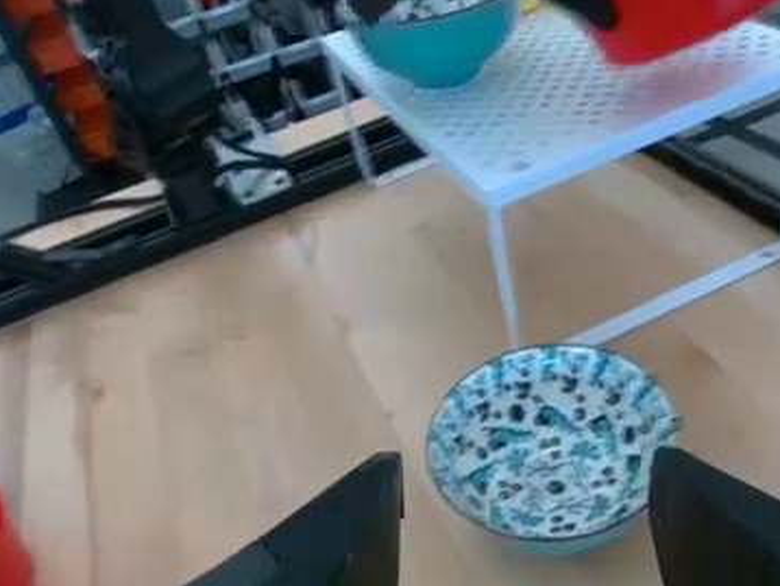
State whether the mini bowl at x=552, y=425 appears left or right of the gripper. right
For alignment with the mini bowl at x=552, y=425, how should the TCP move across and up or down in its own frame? right 0.042 m / down 0.111 m
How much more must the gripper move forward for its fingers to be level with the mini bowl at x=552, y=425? 0.246 m
